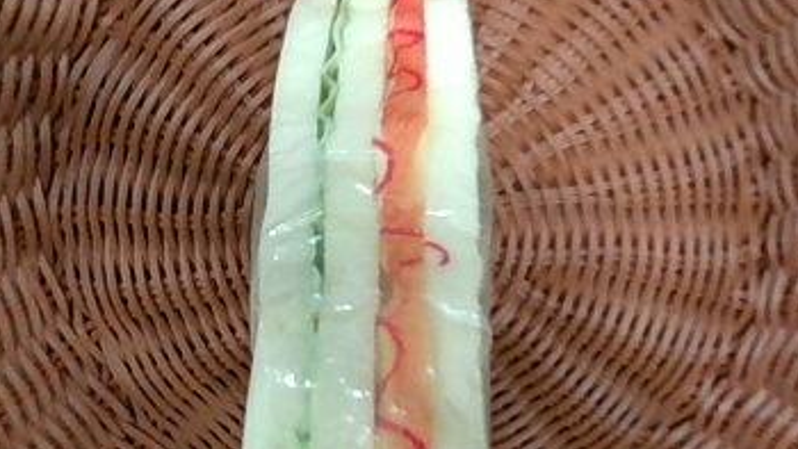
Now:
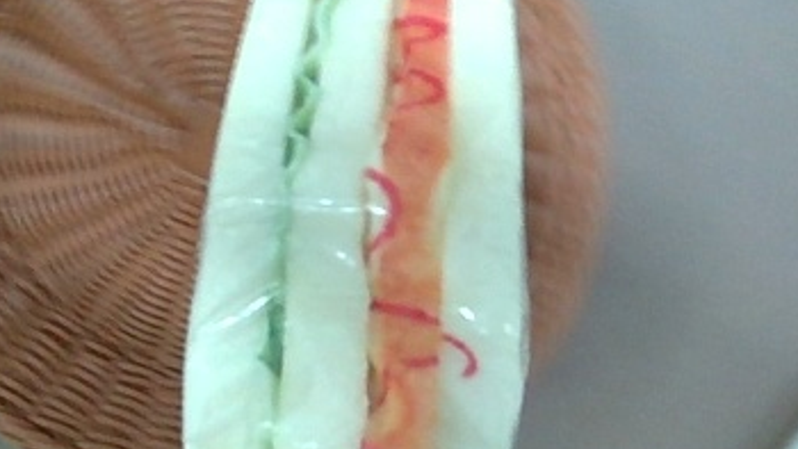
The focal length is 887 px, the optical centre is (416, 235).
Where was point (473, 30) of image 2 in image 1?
moved
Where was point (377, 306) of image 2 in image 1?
moved
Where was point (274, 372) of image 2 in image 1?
moved
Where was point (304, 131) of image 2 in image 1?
moved
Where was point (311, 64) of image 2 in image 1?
moved
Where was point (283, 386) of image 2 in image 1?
moved
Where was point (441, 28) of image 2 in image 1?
moved
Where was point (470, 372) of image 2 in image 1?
moved
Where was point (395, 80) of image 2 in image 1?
moved
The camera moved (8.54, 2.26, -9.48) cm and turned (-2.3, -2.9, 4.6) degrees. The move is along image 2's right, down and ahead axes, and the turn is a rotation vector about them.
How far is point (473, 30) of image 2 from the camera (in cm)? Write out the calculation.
Match in image 1: it moved, so can't triangulate
Estimated depth ≈ 14.5 cm
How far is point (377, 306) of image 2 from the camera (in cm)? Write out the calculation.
Match in image 1: it moved, so can't triangulate
Estimated depth ≈ 12.4 cm
